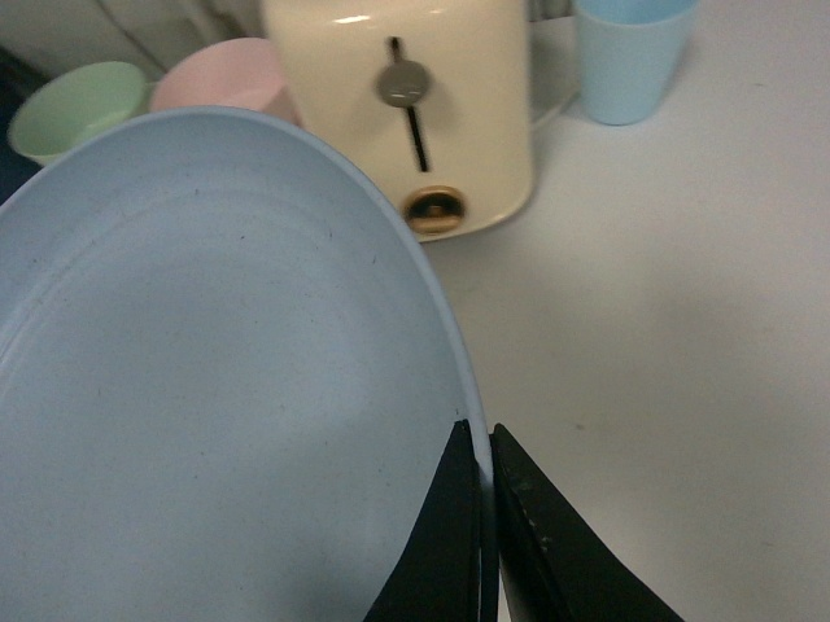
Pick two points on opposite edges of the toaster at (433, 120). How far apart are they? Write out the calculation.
Real size: about 12.5 cm
Endpoints: (301, 120), (529, 120)
Apparent size = 529 - 301 = 228 px
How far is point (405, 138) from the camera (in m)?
0.263
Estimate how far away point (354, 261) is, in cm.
12.7
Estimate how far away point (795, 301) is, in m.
0.289
